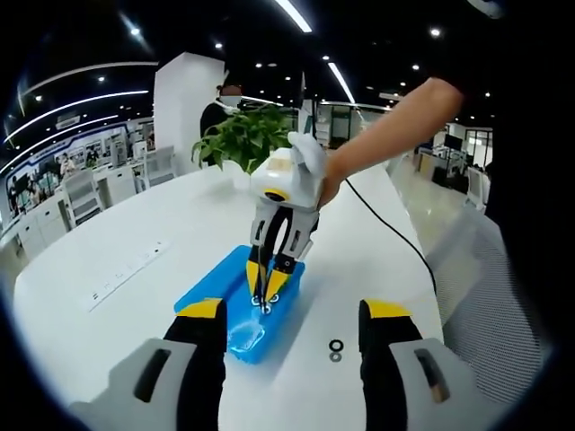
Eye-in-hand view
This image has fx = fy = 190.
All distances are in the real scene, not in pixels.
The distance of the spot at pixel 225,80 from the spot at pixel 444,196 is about 5452 millimetres.
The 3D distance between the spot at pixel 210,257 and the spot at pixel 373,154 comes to 357 millimetres.
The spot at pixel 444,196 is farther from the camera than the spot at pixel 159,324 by 3108 millimetres.
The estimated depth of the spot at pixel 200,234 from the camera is 442 millimetres.
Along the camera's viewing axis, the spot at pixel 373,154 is 243 millimetres out.
